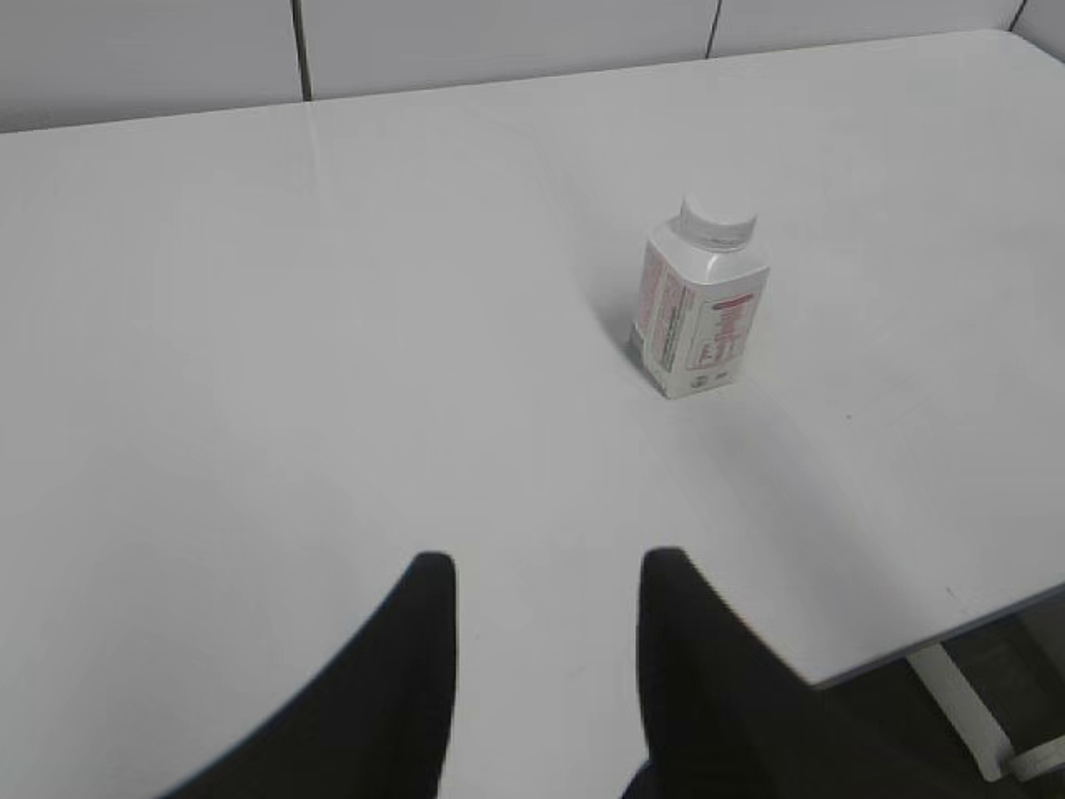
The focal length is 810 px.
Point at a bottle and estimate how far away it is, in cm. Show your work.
Pixel: (704, 318)
Opposite edges: (640, 286), (754, 319)
Apparent size = √((754 − 640)² + (319 − 286)²) = 119 px
True size ≈ 6.1 cm
Depth = focal length × true size / apparent size = 810 × 6.1 / 119 = 41.5 cm
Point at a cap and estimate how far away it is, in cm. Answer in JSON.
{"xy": [718, 220], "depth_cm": 38.3}
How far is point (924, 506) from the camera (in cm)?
41.3
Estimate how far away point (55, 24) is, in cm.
56.9
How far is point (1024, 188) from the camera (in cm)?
62.8
